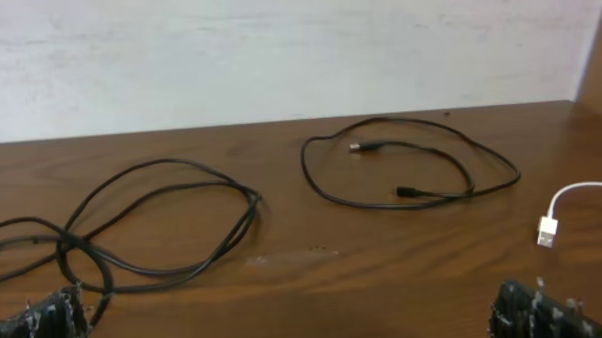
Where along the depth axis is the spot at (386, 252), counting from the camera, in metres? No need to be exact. ~0.37m
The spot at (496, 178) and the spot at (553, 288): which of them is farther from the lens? the spot at (496, 178)
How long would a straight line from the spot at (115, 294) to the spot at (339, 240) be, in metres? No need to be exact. ~0.20m
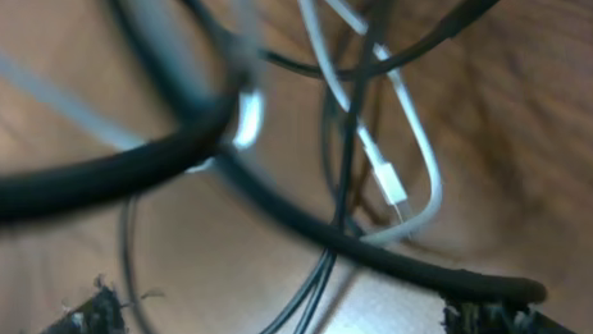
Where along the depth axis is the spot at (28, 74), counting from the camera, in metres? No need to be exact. ~0.42m
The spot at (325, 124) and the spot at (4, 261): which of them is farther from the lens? the spot at (4, 261)
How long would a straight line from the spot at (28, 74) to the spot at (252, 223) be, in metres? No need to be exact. ~0.33m
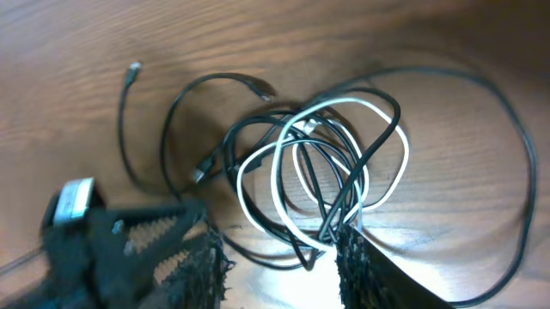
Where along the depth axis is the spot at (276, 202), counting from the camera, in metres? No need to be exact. ~0.28m
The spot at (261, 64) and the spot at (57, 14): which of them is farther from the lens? the spot at (57, 14)
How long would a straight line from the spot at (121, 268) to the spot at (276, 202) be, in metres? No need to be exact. ~0.15m
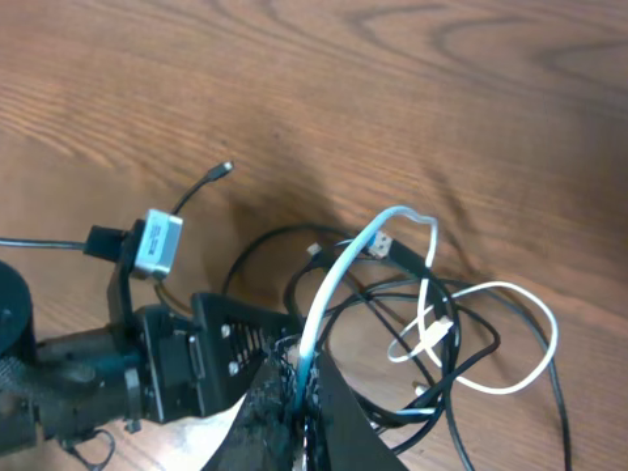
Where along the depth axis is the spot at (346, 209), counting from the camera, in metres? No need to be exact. ~0.43m
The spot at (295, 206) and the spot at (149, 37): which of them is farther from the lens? the spot at (149, 37)
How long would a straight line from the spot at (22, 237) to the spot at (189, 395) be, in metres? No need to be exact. ~0.37m
